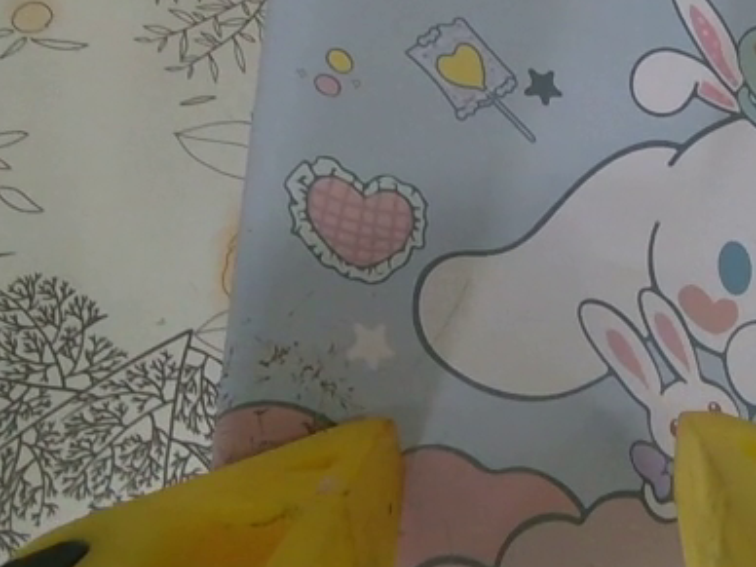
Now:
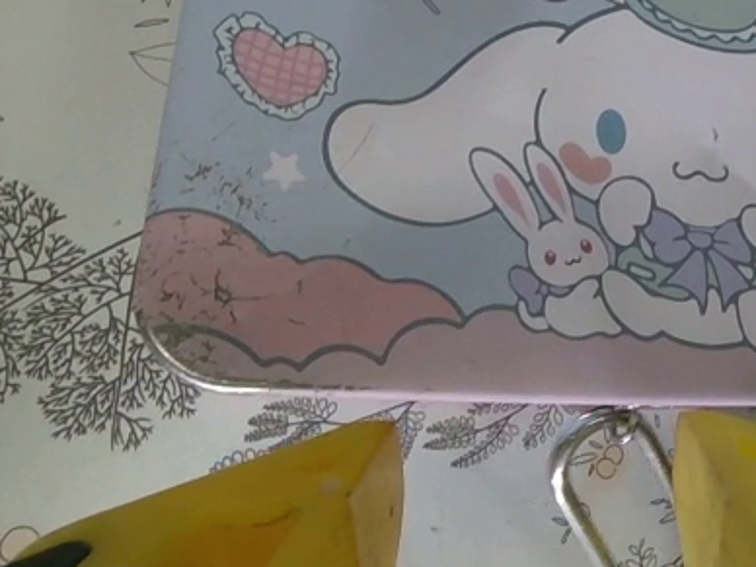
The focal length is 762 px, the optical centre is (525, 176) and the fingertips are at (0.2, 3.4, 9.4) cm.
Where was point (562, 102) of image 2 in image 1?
[677, 236]
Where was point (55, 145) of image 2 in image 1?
[97, 237]
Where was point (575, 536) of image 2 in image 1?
out of view
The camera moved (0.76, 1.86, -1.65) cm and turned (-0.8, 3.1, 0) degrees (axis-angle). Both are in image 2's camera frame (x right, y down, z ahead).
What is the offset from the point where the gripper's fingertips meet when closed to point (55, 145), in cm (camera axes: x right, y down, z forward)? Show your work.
Same point in image 1: (97, 237)
Lens distortion: small
Without the rotation = (97, 237) rotated by (0.8, -3.1, 0) degrees = (41, 228)
Disparity in y = 228 - 145 = 83 px
Pixels from centre = 228 - 176 = 52 px
Depth = (focal length * move down - pixels from centre * move ahead) / disparity = (762 * 1.86 - 52 * (-1.65)) / 83 = (1417.32 - (-85.8)) / 83 = 1503.12 / 83 = 18.1 cm
Right of the camera ≈ -11.3 cm
Down from the camera ≈ -0.8 cm
From the fingertips = (right, down, depth) - fingertips = (-11.3, -0.8, 18.1) - (0.2, 3.4, 9.4) = (-11.5, -4.2, 8.7) cm
Between the fingers? no
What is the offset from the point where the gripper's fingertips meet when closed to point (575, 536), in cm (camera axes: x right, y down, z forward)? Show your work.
Same point in image 1: out of view, so can't triangulate
Depth by eye ≈ 18.4 cm
Right of the camera = (x - centre x) * depth / focal length = (575 - 525) * 18.4 / 762 = 1.2 cm
Down from the camera = (y - centre y) * depth / focal length = (536 - 176) * 18.4 / 762 = 8.7 cm
From the fingertips = (right, down, depth) - fingertips = (1.2, 8.7, 18.4) - (0.2, 3.4, 9.4) = (1.0, 5.3, 9.0) cm
Between the fingers? no
